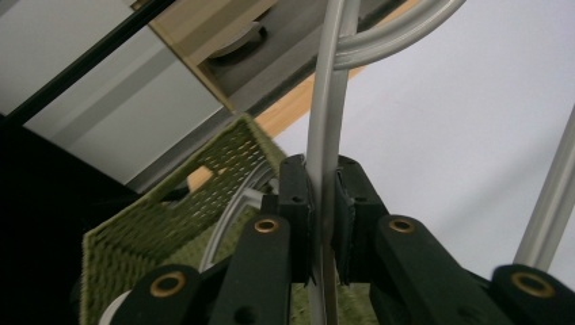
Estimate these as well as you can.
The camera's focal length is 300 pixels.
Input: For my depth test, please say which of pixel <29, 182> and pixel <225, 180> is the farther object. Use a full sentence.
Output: Given pixel <29, 182> and pixel <225, 180>, the farther one from the lens is pixel <29, 182>.
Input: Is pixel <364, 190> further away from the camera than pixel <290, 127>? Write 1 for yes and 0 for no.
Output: 0
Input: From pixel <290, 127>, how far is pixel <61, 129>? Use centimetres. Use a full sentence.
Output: The estimated distance from pixel <61, 129> to pixel <290, 127> is 123.8 cm.
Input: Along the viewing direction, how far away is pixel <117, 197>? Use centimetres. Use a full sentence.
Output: Pixel <117, 197> is at a depth of 129.2 cm.
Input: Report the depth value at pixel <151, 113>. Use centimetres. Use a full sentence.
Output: Measured from the camera, pixel <151, 113> is 138.5 cm away.
